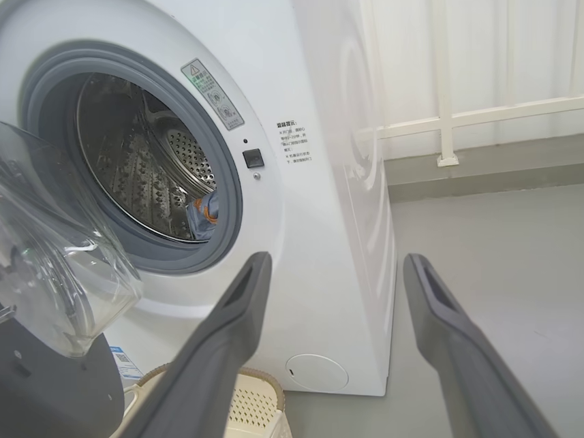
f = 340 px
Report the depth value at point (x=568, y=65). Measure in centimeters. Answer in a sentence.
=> The distance from the camera to point (x=568, y=65) is 98.4 cm.
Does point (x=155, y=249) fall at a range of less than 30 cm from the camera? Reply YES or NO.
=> NO
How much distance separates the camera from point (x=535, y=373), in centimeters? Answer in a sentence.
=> Relative to the camera, point (x=535, y=373) sits at a depth of 51.8 cm.
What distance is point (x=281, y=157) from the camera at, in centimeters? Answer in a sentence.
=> Seen from the camera, point (x=281, y=157) lies at a depth of 38.2 cm.
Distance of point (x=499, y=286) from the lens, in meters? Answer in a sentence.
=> The depth of point (x=499, y=286) is 0.720 m.
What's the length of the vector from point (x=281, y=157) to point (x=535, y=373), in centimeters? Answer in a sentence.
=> The direct distance between point (x=281, y=157) and point (x=535, y=373) works out to 56.7 cm.
